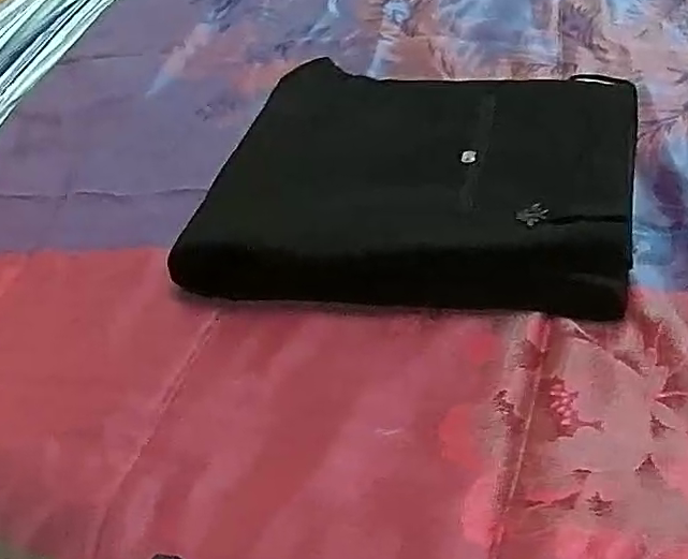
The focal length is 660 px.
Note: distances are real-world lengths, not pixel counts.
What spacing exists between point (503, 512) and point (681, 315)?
0.170 metres

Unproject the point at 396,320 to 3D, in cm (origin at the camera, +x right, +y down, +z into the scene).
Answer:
(3.2, 2.5, 40.2)

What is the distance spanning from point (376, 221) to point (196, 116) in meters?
0.284

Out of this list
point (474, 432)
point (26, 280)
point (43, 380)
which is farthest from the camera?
point (26, 280)

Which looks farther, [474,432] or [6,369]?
[6,369]

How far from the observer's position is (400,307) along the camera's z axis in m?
0.409

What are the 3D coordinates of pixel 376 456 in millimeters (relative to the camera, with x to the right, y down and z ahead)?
(16, 93, 339)

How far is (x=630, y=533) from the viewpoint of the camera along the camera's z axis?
0.907 ft

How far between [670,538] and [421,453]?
0.443ft

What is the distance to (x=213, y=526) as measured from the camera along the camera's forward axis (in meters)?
0.329

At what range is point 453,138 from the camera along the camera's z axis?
469 mm

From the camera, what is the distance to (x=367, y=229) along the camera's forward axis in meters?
0.423

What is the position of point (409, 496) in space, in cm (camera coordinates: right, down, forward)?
(3.1, 10.8, 31.8)

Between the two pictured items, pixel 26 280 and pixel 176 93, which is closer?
pixel 26 280

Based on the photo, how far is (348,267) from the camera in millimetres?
408

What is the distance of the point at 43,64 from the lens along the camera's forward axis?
2.532 ft

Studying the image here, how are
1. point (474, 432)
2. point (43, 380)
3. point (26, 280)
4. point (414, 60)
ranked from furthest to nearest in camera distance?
point (414, 60) > point (26, 280) > point (43, 380) > point (474, 432)

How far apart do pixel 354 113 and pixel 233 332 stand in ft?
0.674

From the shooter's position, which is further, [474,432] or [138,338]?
[138,338]

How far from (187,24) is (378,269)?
0.527 meters

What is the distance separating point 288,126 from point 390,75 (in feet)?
0.419

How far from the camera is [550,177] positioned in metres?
0.421

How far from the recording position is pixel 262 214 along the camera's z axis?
452 mm
